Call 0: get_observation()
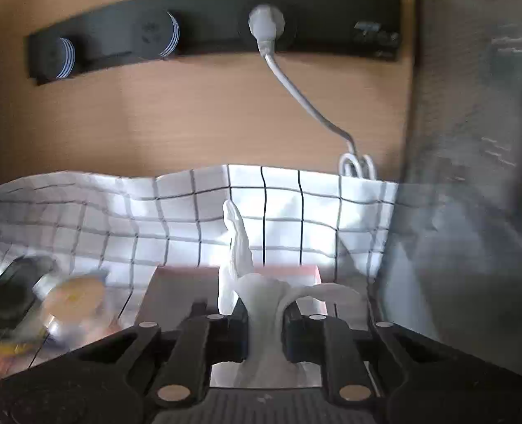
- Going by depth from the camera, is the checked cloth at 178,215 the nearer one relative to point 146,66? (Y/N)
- N.
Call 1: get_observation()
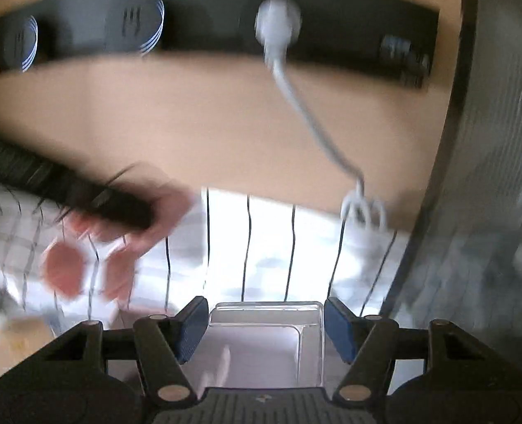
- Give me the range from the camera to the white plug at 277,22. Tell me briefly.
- 19.6 cm from the camera.
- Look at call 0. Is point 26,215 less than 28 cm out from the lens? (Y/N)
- N.
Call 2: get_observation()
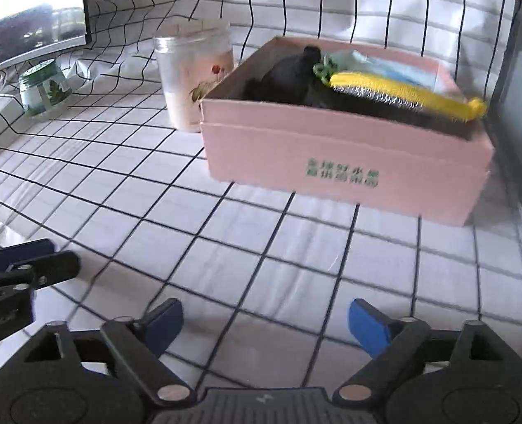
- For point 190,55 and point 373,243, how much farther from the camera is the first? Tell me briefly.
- About 4.8 cm further away.
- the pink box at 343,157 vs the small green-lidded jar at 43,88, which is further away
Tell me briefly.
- Looks like the small green-lidded jar.
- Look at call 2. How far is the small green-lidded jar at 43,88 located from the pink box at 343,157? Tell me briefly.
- About 42.1 cm apart.
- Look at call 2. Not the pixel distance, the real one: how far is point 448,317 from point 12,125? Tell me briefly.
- About 59.3 cm apart.
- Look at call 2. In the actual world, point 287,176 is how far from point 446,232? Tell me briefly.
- Estimated: 12.3 cm.
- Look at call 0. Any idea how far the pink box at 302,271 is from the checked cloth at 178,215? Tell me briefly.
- About 18.1 cm apart.
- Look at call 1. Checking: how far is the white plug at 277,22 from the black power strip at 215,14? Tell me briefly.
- Straight line: 7.1 cm.
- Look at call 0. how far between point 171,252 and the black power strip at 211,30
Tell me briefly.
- My estimate is 29.7 cm.
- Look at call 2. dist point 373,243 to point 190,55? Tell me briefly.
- About 21.1 cm.
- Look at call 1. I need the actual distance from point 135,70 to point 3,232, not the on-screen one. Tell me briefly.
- Around 27.8 cm.
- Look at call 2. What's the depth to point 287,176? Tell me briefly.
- Point 287,176 sits about 21.4 cm away.
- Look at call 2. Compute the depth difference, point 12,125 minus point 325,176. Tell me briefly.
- Point 12,125 sits 16.0 cm further back.
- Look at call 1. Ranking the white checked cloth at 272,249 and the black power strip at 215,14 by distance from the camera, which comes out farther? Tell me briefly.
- The white checked cloth is further away.
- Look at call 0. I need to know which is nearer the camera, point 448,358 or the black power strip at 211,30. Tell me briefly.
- Point 448,358 is nearer the lens.
